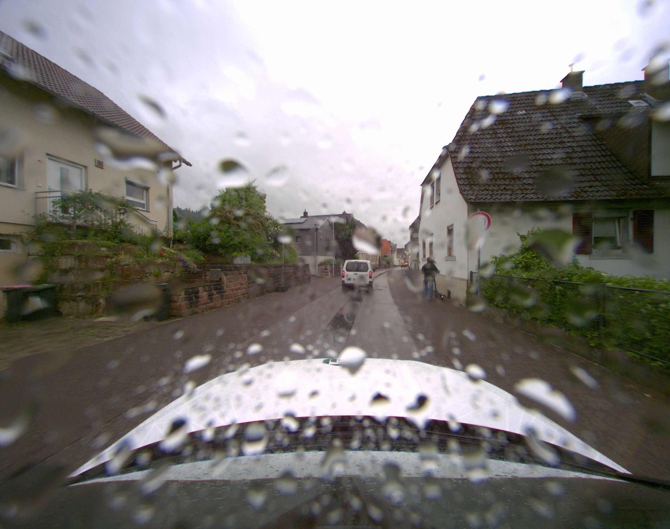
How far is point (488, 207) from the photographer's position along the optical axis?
23.7 feet

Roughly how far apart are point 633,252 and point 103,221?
657 inches

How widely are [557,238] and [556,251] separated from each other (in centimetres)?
50

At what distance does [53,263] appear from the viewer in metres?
7.15

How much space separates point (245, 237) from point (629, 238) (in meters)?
14.0

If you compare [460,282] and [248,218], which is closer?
[460,282]

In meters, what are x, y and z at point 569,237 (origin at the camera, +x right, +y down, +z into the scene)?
(7.17, -0.78, 7.83)

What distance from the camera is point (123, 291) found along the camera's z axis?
24.7 feet

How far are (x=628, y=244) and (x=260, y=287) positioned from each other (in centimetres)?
1301

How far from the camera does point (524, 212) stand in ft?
26.3

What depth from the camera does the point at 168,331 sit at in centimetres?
576

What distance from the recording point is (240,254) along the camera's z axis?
11398mm

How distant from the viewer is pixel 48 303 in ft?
21.6

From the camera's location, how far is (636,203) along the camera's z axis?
7285mm

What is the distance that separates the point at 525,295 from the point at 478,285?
9.20ft

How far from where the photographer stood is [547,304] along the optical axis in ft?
15.4

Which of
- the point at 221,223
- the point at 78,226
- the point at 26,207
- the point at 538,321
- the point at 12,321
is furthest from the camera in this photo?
the point at 221,223

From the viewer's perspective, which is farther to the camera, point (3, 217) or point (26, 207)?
point (26, 207)

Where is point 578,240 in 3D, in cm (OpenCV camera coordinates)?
(735, -68, 771)

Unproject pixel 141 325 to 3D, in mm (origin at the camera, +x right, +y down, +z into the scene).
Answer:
(-4872, 1530, 6172)

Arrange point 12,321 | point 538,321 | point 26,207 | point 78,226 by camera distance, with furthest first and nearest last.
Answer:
point 78,226, point 26,207, point 12,321, point 538,321

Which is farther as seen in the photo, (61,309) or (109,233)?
(109,233)

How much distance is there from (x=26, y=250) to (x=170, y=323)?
520 cm
